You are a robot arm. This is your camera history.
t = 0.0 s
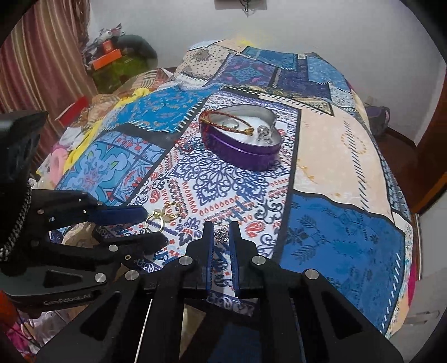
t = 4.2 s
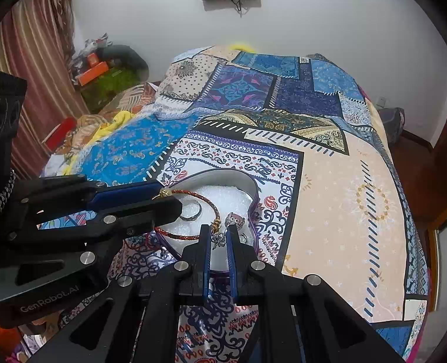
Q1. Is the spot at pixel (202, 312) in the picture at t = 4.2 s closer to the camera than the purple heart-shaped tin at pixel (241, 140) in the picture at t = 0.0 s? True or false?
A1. true

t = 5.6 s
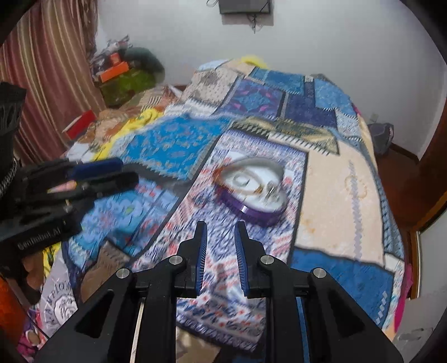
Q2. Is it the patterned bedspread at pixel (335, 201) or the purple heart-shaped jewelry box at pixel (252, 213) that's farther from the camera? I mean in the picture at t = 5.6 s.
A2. the patterned bedspread

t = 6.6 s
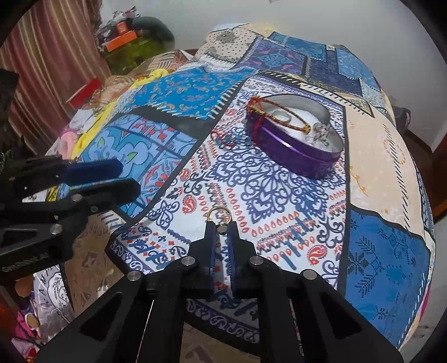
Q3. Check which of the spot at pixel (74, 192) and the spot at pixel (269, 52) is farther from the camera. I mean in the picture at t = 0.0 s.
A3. the spot at pixel (269, 52)

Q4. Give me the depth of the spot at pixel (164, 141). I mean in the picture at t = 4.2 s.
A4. 289 millimeters

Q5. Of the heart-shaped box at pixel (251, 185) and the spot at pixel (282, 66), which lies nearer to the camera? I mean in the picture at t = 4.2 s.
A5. the heart-shaped box at pixel (251, 185)

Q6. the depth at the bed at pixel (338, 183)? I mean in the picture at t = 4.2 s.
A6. 192 millimeters

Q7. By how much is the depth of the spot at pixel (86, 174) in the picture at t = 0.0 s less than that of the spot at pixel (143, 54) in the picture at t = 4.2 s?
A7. 1054 millimeters

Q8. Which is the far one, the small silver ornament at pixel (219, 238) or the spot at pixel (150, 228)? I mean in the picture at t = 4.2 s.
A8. the small silver ornament at pixel (219, 238)

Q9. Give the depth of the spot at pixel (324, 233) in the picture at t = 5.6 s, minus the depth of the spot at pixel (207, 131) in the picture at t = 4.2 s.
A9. -68 millimeters

